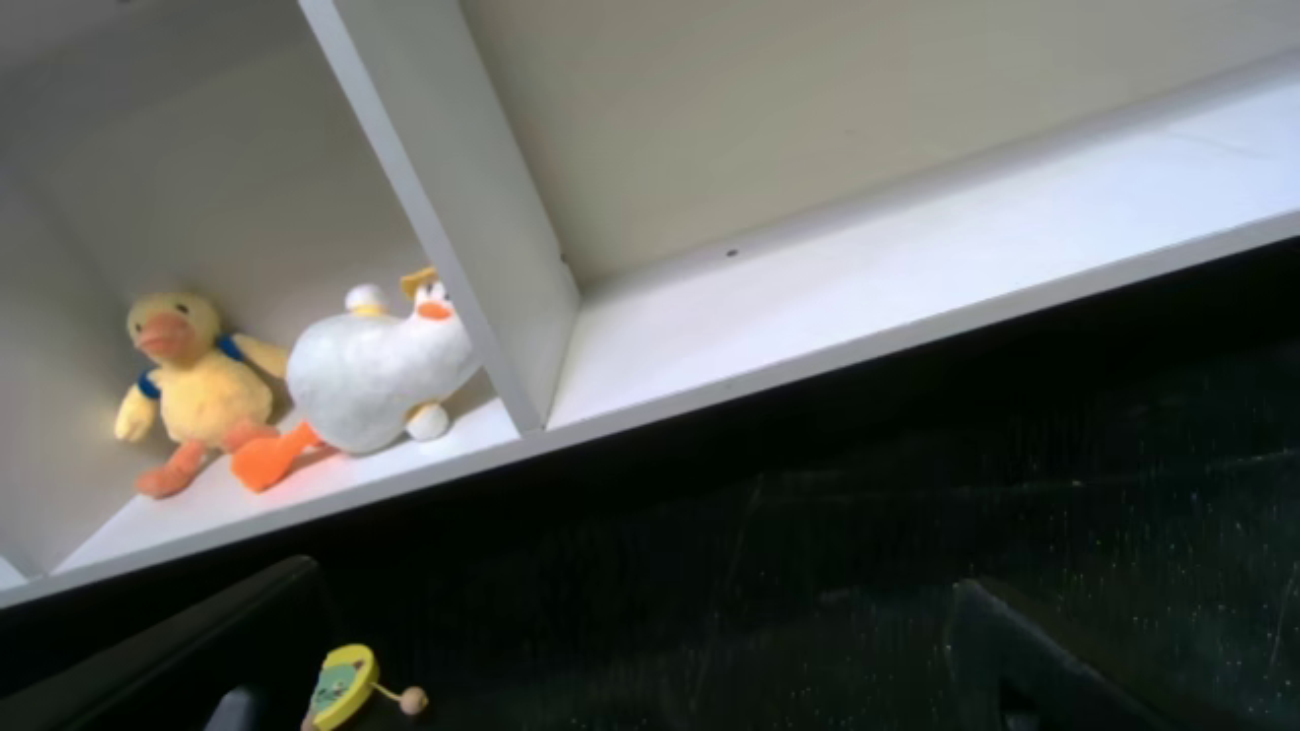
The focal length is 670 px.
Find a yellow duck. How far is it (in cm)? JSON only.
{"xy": [210, 394], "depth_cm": 42.5}
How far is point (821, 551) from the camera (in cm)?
31.5
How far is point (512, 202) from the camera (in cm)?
38.2
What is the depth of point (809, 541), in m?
0.32
